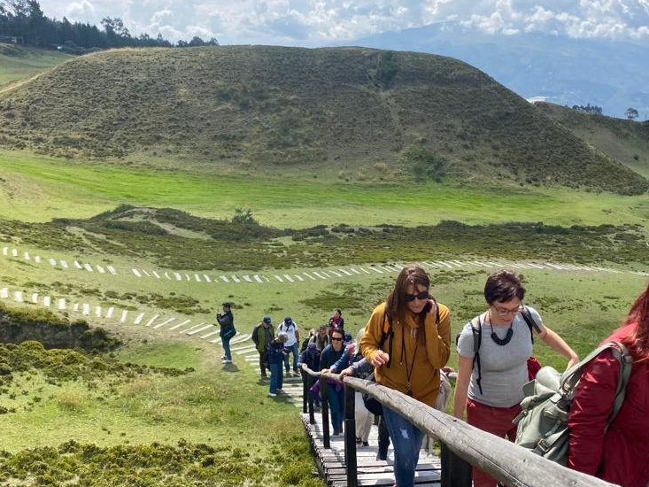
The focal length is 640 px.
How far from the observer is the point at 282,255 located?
42833mm

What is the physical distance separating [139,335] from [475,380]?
60.5 feet

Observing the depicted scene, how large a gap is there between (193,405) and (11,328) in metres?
8.94

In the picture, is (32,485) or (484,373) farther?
(32,485)

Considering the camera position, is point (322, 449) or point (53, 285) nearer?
point (322, 449)

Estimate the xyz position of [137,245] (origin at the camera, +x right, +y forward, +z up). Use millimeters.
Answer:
(-11646, 40578, -145)

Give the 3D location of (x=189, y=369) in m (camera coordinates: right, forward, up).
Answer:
(-4.18, 19.98, -3.91)

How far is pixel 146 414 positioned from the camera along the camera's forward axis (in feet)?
50.9

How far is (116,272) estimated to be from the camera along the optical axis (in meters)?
32.4

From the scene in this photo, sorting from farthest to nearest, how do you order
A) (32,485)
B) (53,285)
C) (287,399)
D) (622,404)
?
1. (53,285)
2. (287,399)
3. (32,485)
4. (622,404)

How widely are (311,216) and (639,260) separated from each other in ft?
97.4

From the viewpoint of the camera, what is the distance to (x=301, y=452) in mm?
11996

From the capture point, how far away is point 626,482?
11.8ft

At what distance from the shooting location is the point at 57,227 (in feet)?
145

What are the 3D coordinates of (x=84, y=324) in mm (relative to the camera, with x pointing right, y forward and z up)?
(-8257, 22482, -2801)

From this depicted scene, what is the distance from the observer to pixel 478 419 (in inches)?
249

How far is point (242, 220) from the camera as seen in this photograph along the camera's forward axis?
5683 centimetres

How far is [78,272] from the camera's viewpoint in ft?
101

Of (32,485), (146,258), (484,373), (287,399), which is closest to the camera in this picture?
(484,373)

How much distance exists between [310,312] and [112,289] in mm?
8815

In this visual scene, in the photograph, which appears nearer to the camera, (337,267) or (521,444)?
(521,444)

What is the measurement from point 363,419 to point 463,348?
4291 mm

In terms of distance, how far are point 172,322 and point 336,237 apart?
27323 millimetres
